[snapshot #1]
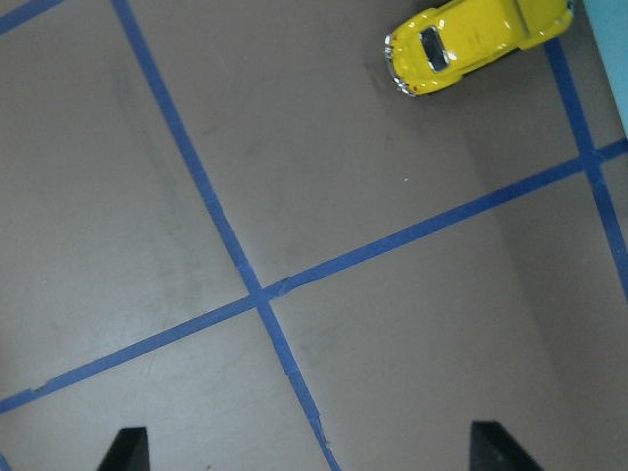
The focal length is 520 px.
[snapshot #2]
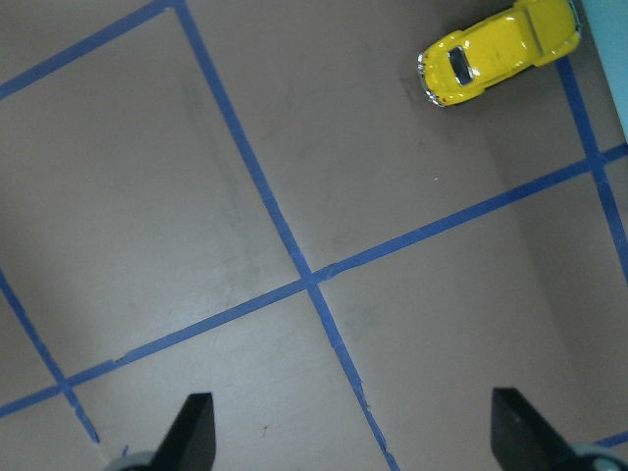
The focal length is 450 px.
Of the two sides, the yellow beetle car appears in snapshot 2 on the right.
